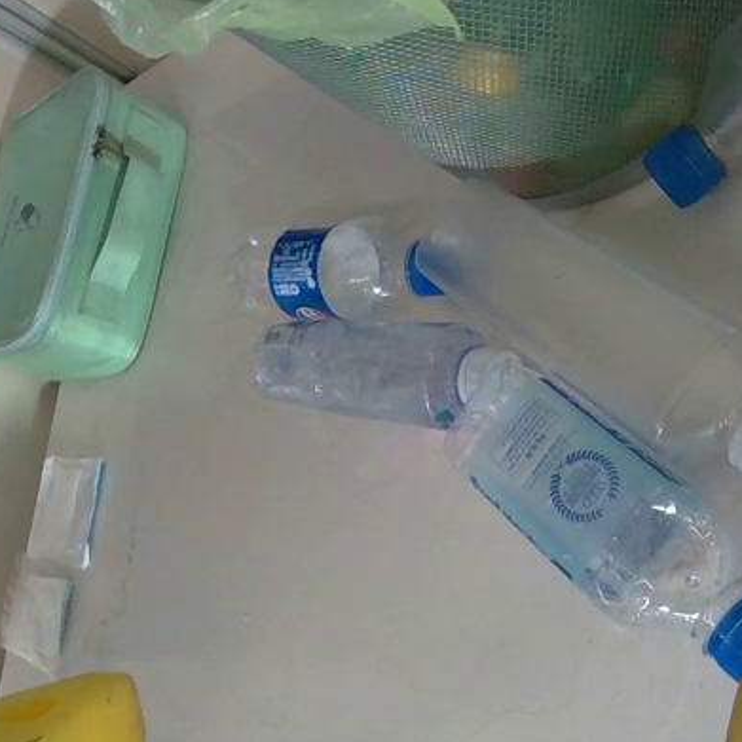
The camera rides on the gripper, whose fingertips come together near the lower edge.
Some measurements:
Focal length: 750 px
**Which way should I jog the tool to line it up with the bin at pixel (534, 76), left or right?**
right

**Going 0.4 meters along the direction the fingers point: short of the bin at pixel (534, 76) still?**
nope

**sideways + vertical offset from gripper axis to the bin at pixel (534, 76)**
right: 0.039 meters, up: 0.071 meters

